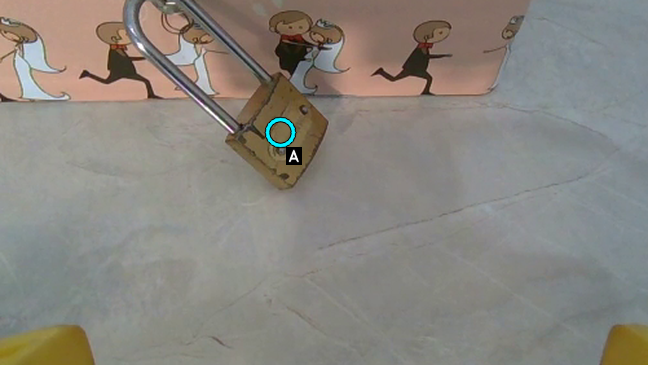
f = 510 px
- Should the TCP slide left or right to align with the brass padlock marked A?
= left
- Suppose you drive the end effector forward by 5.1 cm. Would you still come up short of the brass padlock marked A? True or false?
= True
